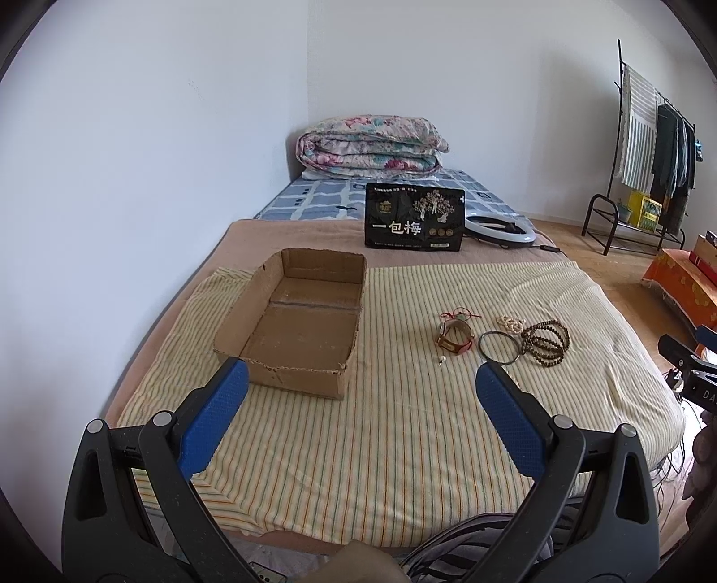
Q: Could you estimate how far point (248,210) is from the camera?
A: 864mm
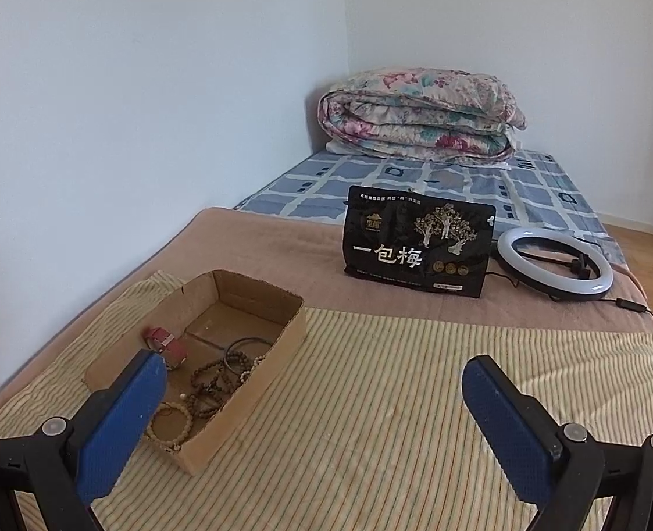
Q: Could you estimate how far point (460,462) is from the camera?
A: 311mm
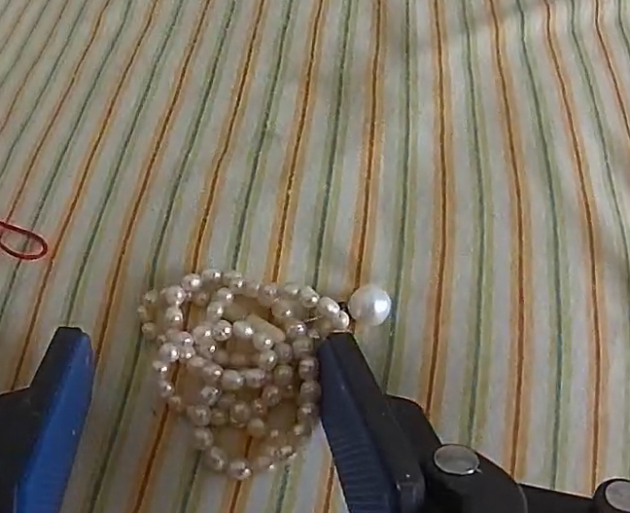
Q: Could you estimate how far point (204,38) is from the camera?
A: 174mm
